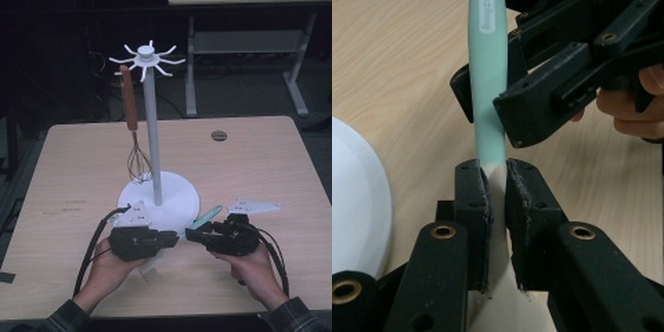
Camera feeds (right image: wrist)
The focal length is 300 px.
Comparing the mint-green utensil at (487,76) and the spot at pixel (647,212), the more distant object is the spot at pixel (647,212).
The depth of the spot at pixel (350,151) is 0.206m.
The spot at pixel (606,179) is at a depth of 0.262m.
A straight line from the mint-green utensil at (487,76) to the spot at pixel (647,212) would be 0.201m long.
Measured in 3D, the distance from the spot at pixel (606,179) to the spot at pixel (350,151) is 0.205m.
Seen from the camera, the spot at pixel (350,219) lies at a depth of 0.174m.
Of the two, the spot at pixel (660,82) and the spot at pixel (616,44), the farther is the spot at pixel (660,82).
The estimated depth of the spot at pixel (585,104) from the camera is 0.120m.
